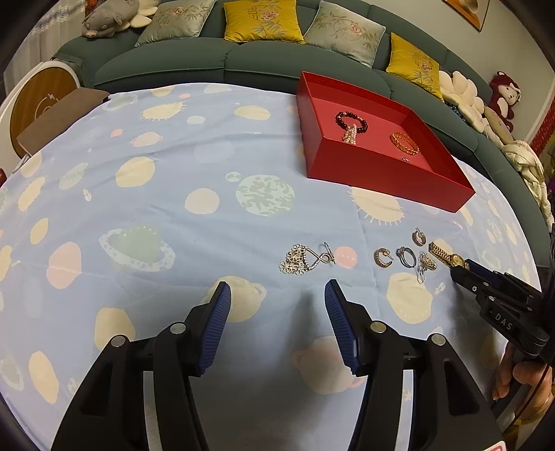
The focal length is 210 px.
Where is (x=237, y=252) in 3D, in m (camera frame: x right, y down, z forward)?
(-0.029, 0.014, 0.152)

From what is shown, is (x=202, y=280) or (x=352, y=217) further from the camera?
(x=352, y=217)

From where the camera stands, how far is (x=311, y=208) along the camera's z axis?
0.186 meters

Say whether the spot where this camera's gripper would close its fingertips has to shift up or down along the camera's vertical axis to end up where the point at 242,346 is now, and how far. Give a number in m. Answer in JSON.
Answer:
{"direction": "down", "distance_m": 0.034}

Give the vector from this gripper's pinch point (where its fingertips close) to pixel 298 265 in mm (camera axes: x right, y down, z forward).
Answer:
(15, -11, 24)

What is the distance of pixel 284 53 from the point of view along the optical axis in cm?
64.4

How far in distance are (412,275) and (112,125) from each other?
415mm

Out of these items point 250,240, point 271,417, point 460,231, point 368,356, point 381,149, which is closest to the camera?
point 368,356

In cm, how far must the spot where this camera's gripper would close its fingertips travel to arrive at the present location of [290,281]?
1.9

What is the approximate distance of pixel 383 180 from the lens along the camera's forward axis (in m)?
0.200

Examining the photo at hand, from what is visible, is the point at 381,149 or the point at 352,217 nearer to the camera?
the point at 352,217

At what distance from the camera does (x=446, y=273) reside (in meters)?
0.175

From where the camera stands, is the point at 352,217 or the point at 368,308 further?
the point at 352,217

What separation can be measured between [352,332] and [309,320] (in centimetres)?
6.1

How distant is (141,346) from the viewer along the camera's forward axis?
0.067m

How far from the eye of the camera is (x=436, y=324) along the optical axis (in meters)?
0.142

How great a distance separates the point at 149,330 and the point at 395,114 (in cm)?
49.7

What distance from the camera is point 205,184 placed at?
0.594ft

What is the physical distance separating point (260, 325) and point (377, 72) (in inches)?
49.29

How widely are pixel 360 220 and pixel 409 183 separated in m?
0.080

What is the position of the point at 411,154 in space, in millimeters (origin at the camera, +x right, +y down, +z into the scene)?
(223, -132, 294)

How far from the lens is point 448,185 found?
195 mm

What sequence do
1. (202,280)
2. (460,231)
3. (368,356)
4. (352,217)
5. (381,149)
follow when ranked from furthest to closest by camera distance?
(381,149)
(460,231)
(352,217)
(202,280)
(368,356)

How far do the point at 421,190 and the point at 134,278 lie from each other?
291mm

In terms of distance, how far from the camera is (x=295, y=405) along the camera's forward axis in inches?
3.95

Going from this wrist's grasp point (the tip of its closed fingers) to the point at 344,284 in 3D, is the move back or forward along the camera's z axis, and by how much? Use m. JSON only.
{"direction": "forward", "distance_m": 0.022}

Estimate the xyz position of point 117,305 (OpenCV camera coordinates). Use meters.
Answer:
(-0.110, 0.049, 0.110)
